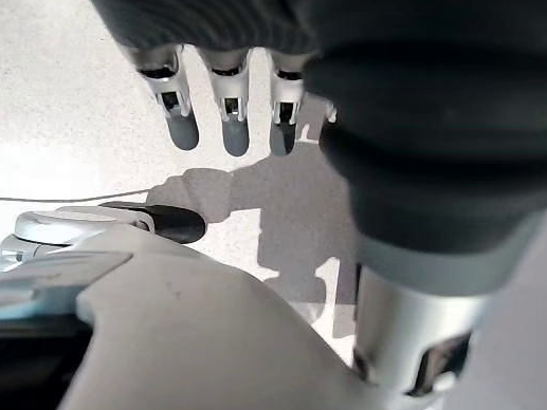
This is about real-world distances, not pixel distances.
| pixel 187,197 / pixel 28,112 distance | 0.310 meters |
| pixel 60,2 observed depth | 0.609 meters |
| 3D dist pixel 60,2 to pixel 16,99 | 0.195 meters |
